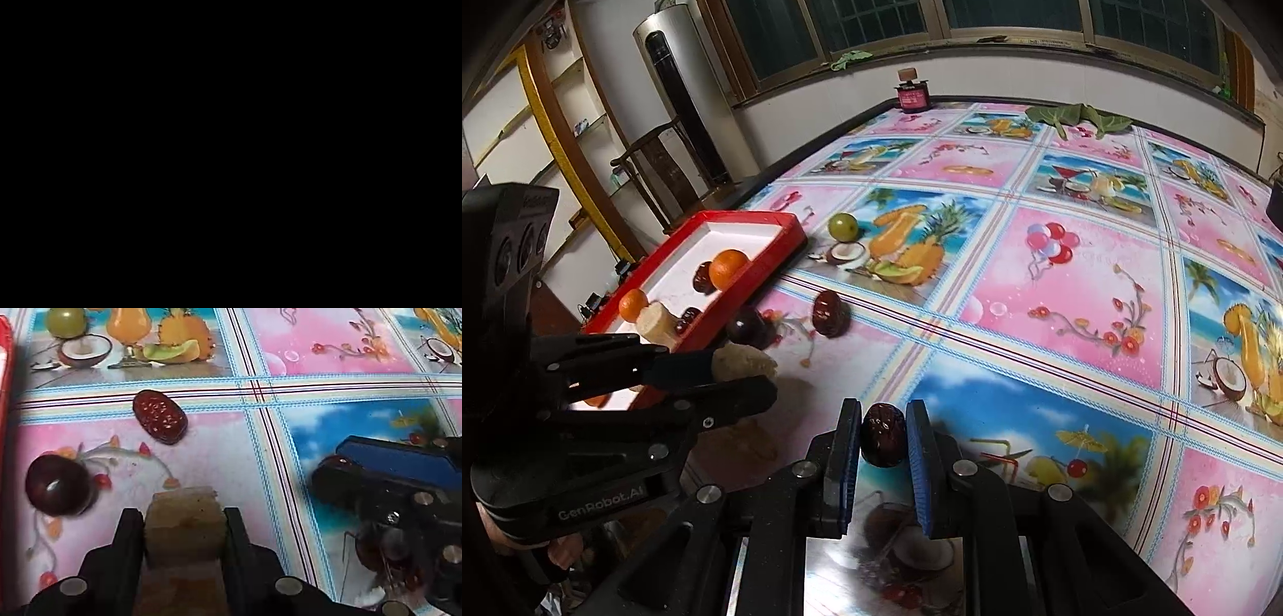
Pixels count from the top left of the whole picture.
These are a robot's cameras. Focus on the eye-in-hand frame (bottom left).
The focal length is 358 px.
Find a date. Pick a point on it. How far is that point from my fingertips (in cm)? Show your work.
Where the fingertips would meet: pixel (178, 519), depth ≈ 13.1 cm
Date: pixel (160, 416), depth ≈ 16.5 cm
Ahead = object depth - fingertip depth = 16.5 - 13.1 = 3.4 cm
Right of the fingertips ≈ -0.8 cm
Down from the fingertips ≈ -3.9 cm
Distance = sqrt(ahead^2 + right^2 + down^2) = sqrt(3.4^2 + (-0.8)^2 + (-3.9)^2) = 5.2 cm
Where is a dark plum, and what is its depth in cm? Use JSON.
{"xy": [57, 485], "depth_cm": 13.8}
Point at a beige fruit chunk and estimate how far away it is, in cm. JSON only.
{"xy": [183, 502], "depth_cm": 11.3}
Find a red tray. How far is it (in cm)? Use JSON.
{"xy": [3, 418], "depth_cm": 15.4}
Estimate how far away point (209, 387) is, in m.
0.199
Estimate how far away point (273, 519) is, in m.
0.158
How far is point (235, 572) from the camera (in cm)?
8.7
